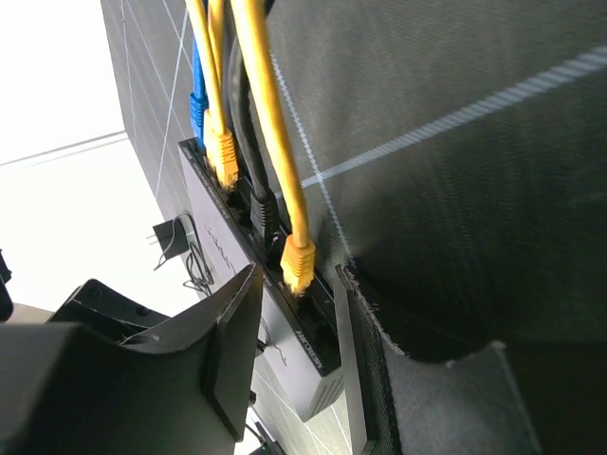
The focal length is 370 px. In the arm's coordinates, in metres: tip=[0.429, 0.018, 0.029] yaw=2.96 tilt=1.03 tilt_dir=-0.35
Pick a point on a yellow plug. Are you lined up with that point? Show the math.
Yellow plug: pixel (298, 260)
Spot straight below the gripper: (297, 271)
Offset right in the picture ~ 0.002 m
Offset up in the picture ~ 0.008 m
Picture right, in the arm's axes = (cos(yaw), sin(yaw)) = (cos(2.96), sin(2.96)) = (-0.984, 0.181)
Picture up, in the arm's axes = (-sin(yaw), cos(yaw)) = (-0.181, -0.984)
Move = offset right * picture right + offset up * picture up = 0.002 * (-0.984, 0.181) + 0.008 * (-0.181, -0.984) = (-0.003, -0.008) m
New position = tip + move = (0.429, 0.018) + (-0.003, -0.008) = (0.426, 0.010) m
Length of the move = sqrt((-0.003)**2 + (-0.008)**2) = 0.009 m
Lined up (within 0.02 m)? 0.009 < 0.02, so yes
